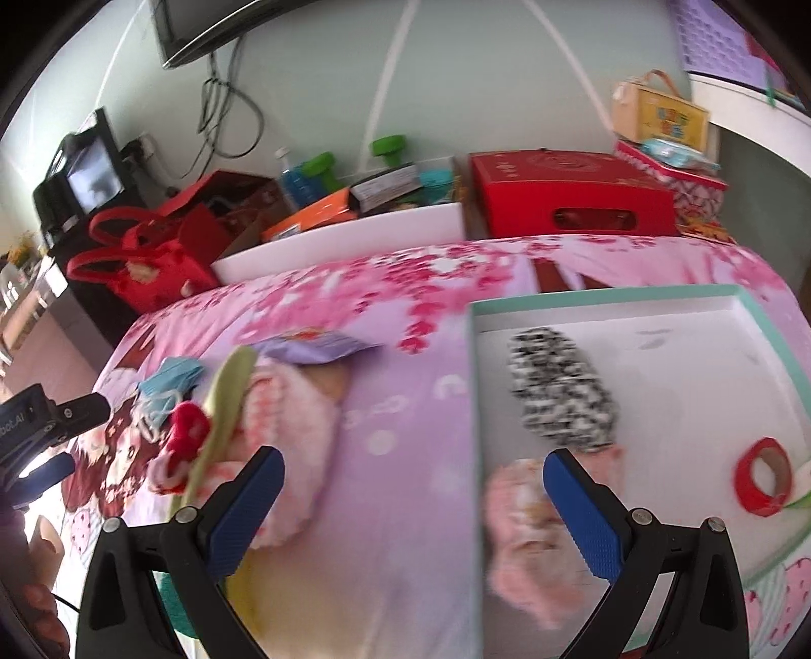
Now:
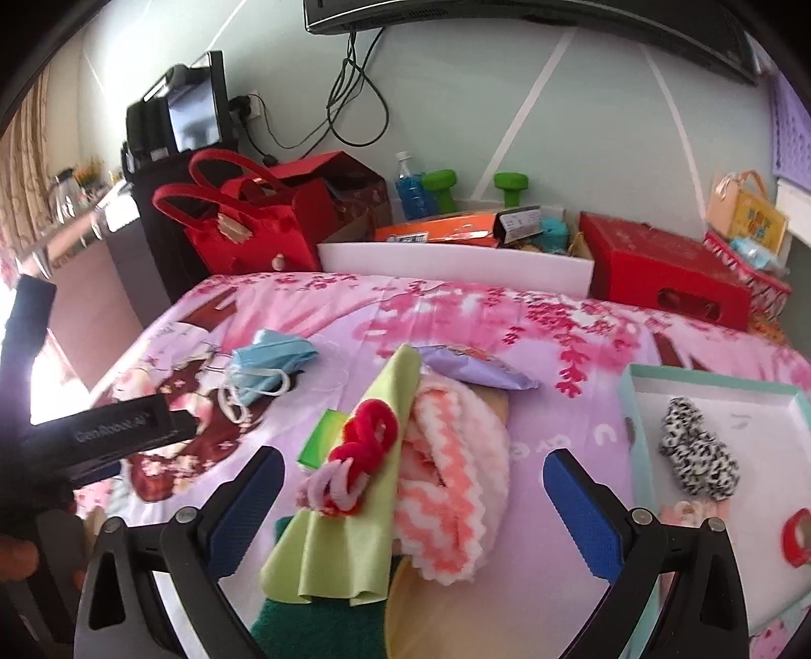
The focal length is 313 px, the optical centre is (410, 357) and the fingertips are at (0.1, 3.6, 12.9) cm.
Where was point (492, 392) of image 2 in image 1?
[322, 367]
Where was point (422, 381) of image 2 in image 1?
[254, 373]
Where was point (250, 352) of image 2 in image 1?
[149, 382]
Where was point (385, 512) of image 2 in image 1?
[191, 488]
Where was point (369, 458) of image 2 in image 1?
[185, 450]
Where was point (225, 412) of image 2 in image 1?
[145, 436]
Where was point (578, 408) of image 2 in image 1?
[420, 363]
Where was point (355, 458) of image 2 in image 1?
[174, 450]
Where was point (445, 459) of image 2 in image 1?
[250, 440]
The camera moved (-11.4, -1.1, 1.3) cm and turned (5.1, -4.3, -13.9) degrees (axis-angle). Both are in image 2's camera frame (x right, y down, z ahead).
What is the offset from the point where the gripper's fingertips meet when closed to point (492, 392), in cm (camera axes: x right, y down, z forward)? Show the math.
In image 1: (322, 367)
Lens distortion: small
Without the rotation = (322, 367) rotated by (-5.1, 4.3, 13.9) degrees = (343, 376)
Disparity in x = 343 - 492 = -149 px
Pixels from centre = 343 - 410 = -67 px
Depth = (focal length * move right - pixels from centre * move ahead) / disparity = (313 * (-11.4) - (-67) * 1.3) / (-149) = (-3568.2 - (-87.1)) / (-149) = -3481.1 / (-149) = 23.4 cm
Right of the camera ≈ 6.3 cm
Down from the camera ≈ 2.6 cm
From the fingertips = (right, down, depth) - fingertips = (6.3, 2.6, 23.4) - (0.1, 3.6, 12.9) = (6.2, -1.0, 10.5) cm
Between the fingers? no
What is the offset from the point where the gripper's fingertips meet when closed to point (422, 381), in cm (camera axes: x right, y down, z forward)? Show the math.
In image 1: (254, 373)
Lens distortion: too large to triangulate
Depth ≈ 21.3 cm
Right of the camera = (x - centre x) * depth / focal length = (422 - 410) * 21.3 / 313 = 0.8 cm
Down from the camera = (y - centre y) * depth / focal length = (381 - 357) * 21.3 / 313 = 1.6 cm
From the fingertips = (right, down, depth) - fingertips = (0.8, 1.6, 21.3) - (0.1, 3.6, 12.9) = (0.7, -2.0, 8.4) cm
Between the fingers? no
